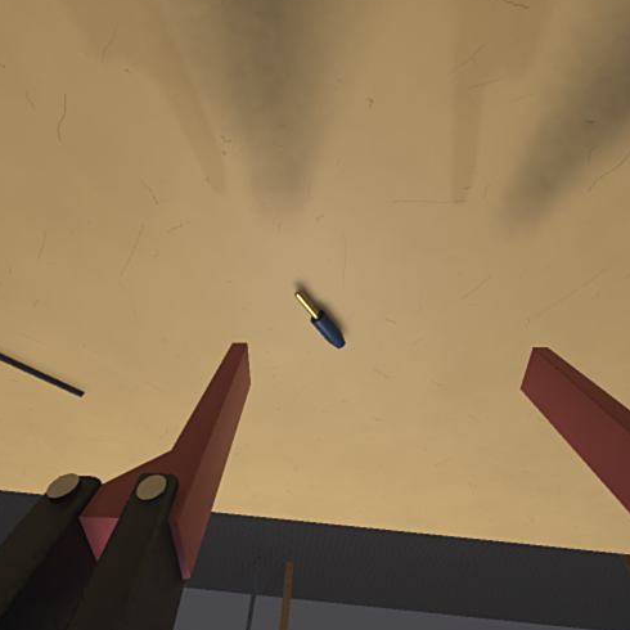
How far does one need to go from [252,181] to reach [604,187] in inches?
5.57

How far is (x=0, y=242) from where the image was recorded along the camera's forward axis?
0.16 metres

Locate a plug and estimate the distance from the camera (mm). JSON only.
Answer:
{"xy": [322, 322], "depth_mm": 168}

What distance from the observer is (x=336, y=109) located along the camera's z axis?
0.386ft

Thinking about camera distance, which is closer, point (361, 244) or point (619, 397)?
point (361, 244)

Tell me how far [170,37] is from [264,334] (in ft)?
0.44

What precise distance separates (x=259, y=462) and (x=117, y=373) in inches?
5.08

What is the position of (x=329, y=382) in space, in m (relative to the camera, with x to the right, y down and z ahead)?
(0.009, 0.042, 0.209)

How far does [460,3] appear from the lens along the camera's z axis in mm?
98

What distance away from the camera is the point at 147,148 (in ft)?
0.42

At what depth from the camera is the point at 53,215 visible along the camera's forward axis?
5.90 inches

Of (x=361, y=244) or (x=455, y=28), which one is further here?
(x=361, y=244)

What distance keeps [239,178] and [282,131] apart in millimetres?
26

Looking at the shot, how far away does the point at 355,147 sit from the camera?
12.5cm

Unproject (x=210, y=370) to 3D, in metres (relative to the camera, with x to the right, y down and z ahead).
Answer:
(-0.066, 0.035, 0.209)

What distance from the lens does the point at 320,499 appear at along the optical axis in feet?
1.00

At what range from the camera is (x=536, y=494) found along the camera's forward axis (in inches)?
10.90
